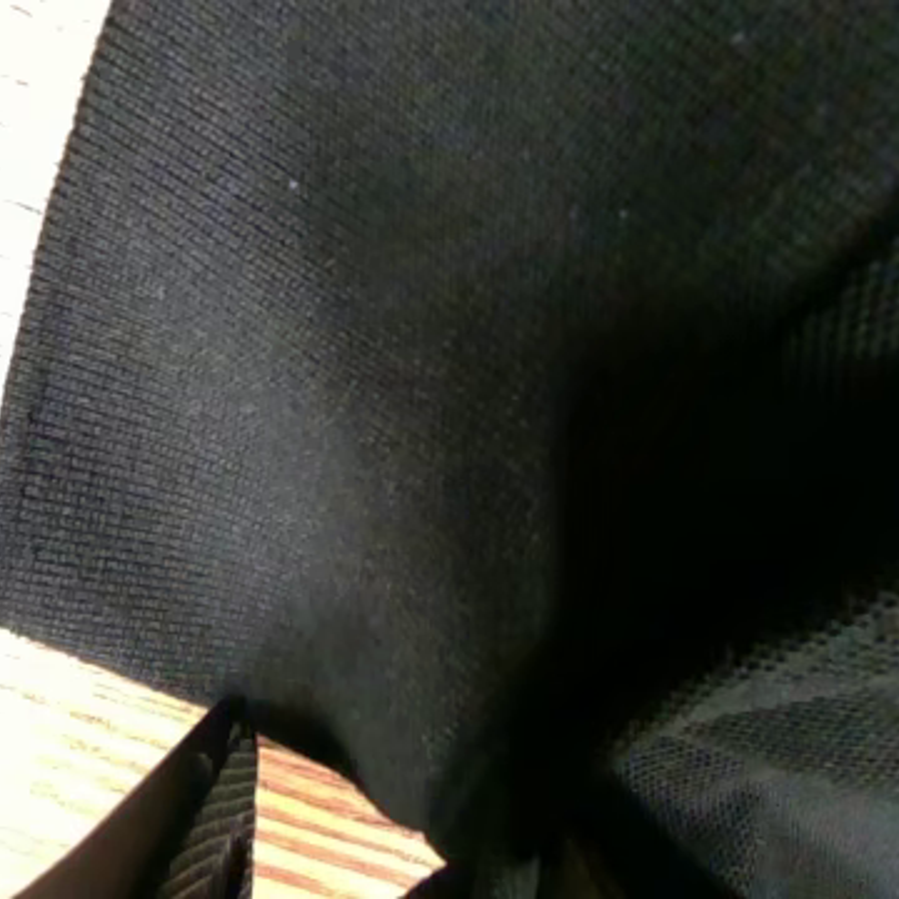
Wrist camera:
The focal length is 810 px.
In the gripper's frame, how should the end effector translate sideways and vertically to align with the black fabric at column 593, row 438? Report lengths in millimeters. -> Move 22 millimeters to the right and 36 millimeters up.
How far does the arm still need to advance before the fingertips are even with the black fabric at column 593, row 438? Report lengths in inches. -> Close to 0.3 inches.
